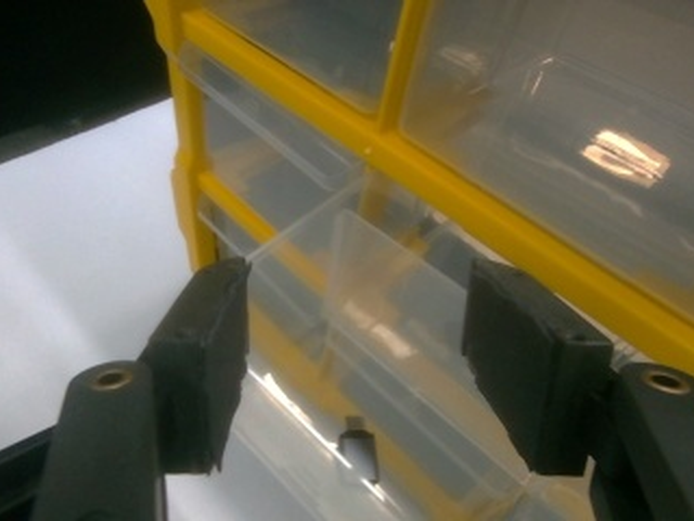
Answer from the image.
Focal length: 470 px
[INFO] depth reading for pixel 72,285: 35.5 cm
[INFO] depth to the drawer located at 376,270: 17.9 cm
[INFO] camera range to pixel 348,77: 17.5 cm
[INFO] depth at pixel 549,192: 14.6 cm
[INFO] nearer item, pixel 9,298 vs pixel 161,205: pixel 9,298
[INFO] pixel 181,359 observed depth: 6.7 cm
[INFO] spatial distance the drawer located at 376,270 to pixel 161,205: 31.1 cm
